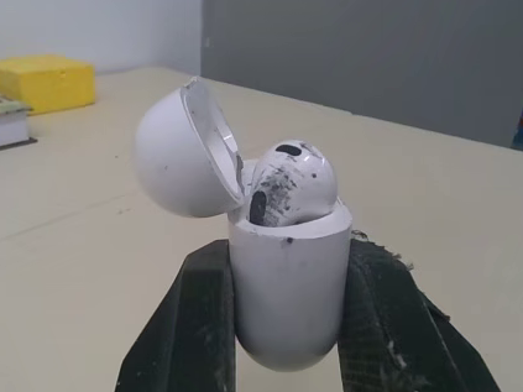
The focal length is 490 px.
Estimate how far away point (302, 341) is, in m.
0.077
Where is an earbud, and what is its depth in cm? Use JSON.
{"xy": [294, 181], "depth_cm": 7.3}
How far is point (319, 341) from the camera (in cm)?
7.8
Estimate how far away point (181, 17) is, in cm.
84.1
